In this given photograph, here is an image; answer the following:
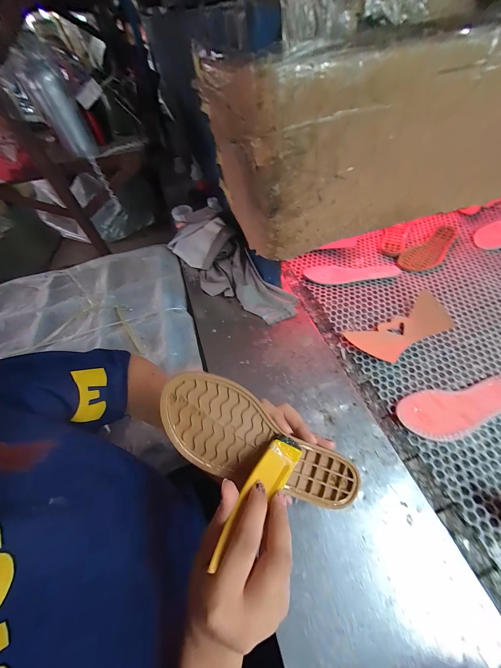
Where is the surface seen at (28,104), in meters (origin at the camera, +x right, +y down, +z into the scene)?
(-0.518, -0.535, 0.536)

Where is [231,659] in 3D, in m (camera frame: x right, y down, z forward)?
(-0.015, 0.252, 0.178)

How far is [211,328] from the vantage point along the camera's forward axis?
19.75 inches

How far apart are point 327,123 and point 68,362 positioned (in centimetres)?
46.2

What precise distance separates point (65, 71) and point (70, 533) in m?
0.903

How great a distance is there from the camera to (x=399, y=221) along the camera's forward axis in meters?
0.465

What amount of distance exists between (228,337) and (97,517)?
32.9 cm

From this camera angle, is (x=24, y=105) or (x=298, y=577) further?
(x=24, y=105)

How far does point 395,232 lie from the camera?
0.677 metres

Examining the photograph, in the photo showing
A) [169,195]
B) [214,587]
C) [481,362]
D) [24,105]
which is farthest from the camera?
[169,195]

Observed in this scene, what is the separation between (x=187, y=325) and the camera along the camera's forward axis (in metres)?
0.509

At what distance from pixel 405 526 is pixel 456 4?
621mm

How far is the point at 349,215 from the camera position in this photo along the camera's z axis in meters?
0.422

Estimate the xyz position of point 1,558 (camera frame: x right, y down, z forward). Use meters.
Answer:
(-0.160, 0.144, 0.148)

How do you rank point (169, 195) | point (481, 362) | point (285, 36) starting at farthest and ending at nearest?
point (169, 195)
point (481, 362)
point (285, 36)

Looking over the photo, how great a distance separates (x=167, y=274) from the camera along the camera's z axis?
2.013 ft

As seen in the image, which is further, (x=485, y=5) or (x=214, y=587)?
(x=485, y=5)

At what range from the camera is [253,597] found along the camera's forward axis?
15.2 centimetres

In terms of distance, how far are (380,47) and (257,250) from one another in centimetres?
29.5

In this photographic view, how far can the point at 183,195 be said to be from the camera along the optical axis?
39.34 inches

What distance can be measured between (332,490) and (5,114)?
987 millimetres
